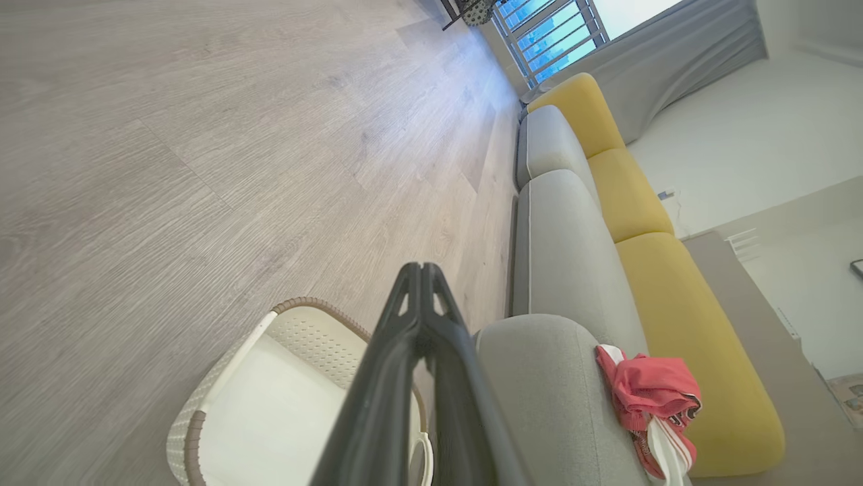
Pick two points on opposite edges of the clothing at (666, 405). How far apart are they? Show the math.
Physical span: about 14.0 cm
Opposite edges: (620, 422), (700, 394)
Span in the image = sqrt((700 - 620)^2 + (422 - 394)^2) = 85 px
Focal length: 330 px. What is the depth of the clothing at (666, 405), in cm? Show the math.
Distance = focal length * physical span / span in the image = 330 * 14.0 / 85 = 54.4 cm
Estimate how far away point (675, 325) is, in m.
1.334
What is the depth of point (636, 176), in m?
2.255
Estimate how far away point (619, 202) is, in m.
2.114
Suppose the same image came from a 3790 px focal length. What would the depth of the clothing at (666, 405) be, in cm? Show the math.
Distance = focal length * physical span / span in the image = 3790 * 14.0 / 85 = 624.2 cm
